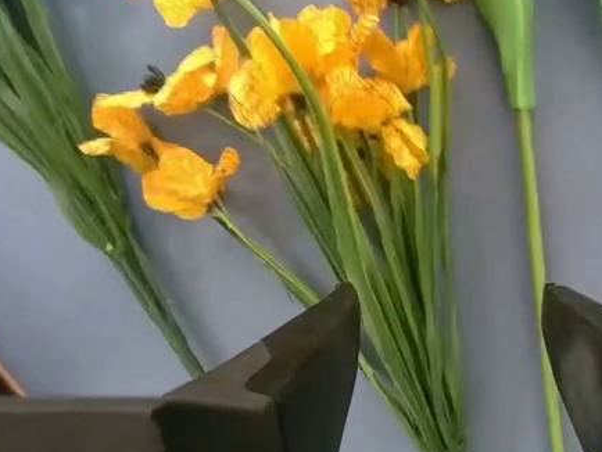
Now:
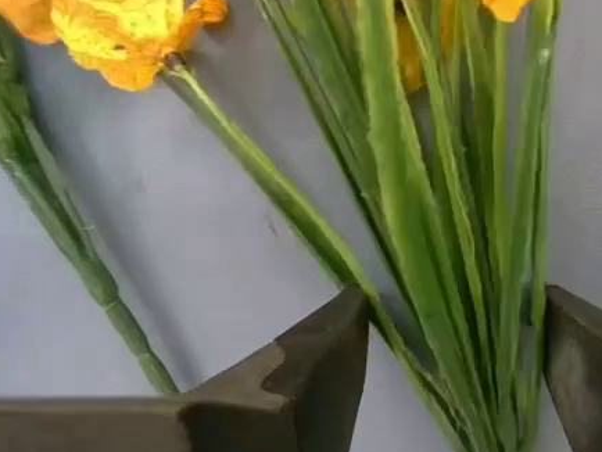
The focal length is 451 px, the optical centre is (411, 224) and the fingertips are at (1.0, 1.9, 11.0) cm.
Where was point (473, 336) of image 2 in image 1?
[415, 357]
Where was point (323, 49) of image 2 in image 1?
[310, 192]
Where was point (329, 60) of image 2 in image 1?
[315, 198]
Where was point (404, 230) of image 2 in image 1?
[364, 296]
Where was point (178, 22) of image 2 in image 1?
[210, 183]
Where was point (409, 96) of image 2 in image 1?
[360, 213]
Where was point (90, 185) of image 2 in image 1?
[169, 275]
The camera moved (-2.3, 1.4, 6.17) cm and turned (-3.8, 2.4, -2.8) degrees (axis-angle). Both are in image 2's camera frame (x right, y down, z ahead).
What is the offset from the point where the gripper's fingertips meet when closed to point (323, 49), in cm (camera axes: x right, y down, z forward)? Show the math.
Same point in image 1: (310, 192)
Lens distortion: small
With the camera's turn undone = (310, 192) rotated by (3.8, -2.4, 2.8) degrees = (292, 156)
Disparity in y = 156 − 49 = 107 px
Pixels from centre = 156 − 224 = -68 px
Depth = (focal length × move down − pixels from centre × move ahead) / disparity = (451 × 1.4 − (-68) × 6.17) / 107 = (631.4 − (-419.56)) / 107 = 1050.96 / 107 = 9.8 cm
Right of the camera = (x − centre x) × depth / focal length = (323 − 411) × 9.8 / 451 = -1.9 cm
Down from the camera = (y − centre y) × depth / focal length = (49 − 224) × 9.8 / 451 = -3.8 cm
From the fingertips = (right, down, depth) − fingertips = (-1.9, -3.8, 9.8) − (1.0, 1.9, 11.0) = (-2.9, -5.7, -1.2) cm
Is that point where the fingertips would close? no
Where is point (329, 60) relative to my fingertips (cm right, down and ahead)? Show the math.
Same point in image 1: (315, 198)
Lens distortion: small
With the camera's turn undone = (315, 198) rotated by (3.8, -2.4, 2.8) degrees = (297, 162)
Disparity in y = 162 − 60 = 102 px
Pixels from centre = 162 − 224 = -62 px
Depth = (focal length × move down − pixels from centre × move ahead) / disparity = (451 × 1.4 − (-62) × 6.17) / 102 = (631.4 − (-382.54)) / 102 = 1013.94 / 102 = 9.9 cm
Right of the camera = (x − centre x) × depth / focal length = (329 − 411) × 9.9 / 451 = -1.8 cm
Down from the camera = (y − centre y) × depth / focal length = (60 − 224) × 9.9 / 451 = -3.6 cm
From the fingertips = (right, down, depth) − fingertips = (-1.8, -3.6, 9.9) − (1.0, 1.9, 11.0) = (-2.8, -5.5, -1.1) cm
Is that point where the fingertips would close? no
